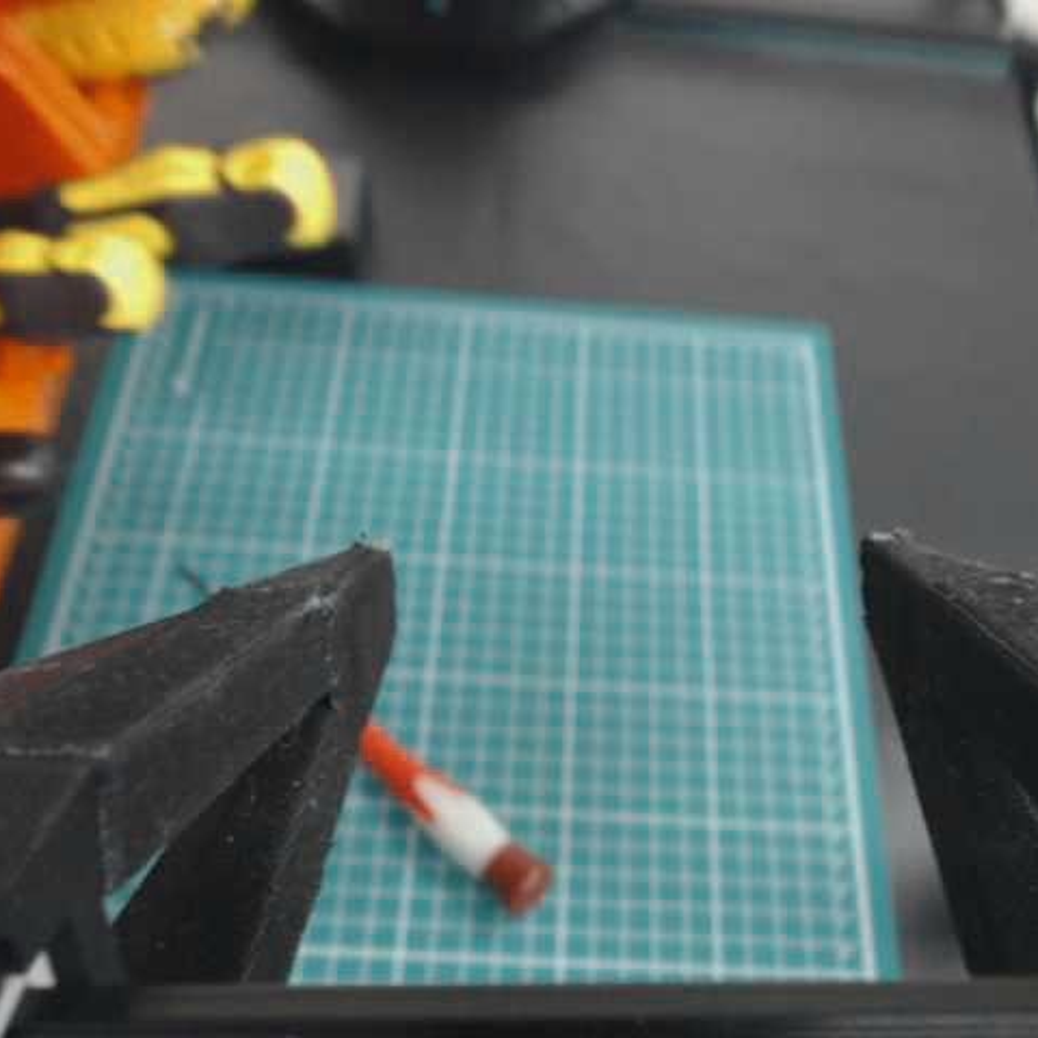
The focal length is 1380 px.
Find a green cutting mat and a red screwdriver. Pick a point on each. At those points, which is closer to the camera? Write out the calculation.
Green cutting mat: at (621, 498), depth ≈ 55.2 cm
Red screwdriver: at (457, 822), depth ≈ 43.9 cm
Comparison: 43.9 < 55.2
Answer: red screwdriver
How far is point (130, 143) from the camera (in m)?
0.421
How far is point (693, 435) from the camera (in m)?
0.578
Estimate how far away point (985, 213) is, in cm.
70.8
